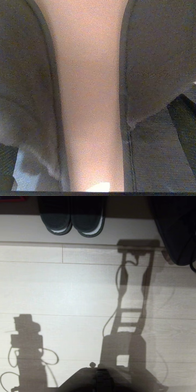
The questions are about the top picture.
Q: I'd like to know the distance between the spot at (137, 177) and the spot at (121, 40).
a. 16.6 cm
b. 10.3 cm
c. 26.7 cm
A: b. 10.3 cm
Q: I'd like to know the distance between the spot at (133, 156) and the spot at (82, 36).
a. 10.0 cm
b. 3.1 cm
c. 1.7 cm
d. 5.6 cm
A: a. 10.0 cm
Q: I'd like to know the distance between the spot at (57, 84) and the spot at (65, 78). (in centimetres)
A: 0.8 cm
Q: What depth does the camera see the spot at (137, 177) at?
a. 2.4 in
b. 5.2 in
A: b. 5.2 in
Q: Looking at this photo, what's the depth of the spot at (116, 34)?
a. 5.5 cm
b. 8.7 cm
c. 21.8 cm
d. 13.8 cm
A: d. 13.8 cm
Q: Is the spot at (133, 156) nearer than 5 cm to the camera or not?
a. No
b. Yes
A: a. No
